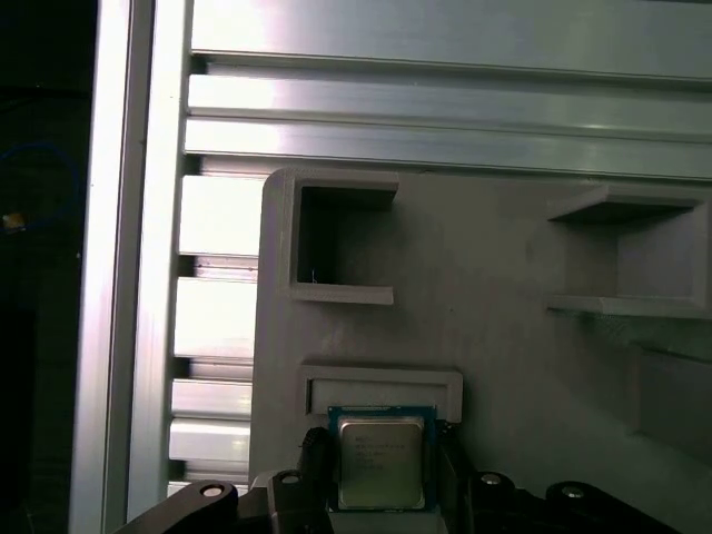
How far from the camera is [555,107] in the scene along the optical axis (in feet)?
0.572

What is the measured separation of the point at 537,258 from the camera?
0.166 metres

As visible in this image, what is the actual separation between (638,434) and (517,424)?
46mm

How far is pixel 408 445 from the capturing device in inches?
5.80

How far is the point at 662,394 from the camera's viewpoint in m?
0.151

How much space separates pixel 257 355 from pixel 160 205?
70 millimetres

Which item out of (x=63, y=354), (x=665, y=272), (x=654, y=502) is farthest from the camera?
(x=63, y=354)

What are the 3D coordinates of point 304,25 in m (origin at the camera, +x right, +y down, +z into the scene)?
(-0.021, -0.098, 0.173)

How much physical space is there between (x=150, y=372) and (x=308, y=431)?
0.221 feet

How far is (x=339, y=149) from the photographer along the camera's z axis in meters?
0.173

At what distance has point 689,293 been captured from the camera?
130mm

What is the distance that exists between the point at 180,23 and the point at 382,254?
0.397 ft

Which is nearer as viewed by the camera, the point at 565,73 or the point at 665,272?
the point at 665,272

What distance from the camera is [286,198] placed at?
0.129 meters

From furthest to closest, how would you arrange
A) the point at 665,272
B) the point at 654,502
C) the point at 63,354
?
the point at 63,354
the point at 654,502
the point at 665,272

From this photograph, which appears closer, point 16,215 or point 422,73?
point 422,73

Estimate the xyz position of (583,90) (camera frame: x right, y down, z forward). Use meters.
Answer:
(0.091, -0.073, 0.175)

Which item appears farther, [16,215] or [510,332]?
[16,215]

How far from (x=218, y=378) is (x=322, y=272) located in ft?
0.196

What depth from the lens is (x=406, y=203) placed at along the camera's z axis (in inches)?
6.57

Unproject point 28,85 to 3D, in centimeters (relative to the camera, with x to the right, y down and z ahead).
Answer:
(-77.1, -44.0, 102.3)

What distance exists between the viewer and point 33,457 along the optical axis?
3.303 feet

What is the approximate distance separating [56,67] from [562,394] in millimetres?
1277
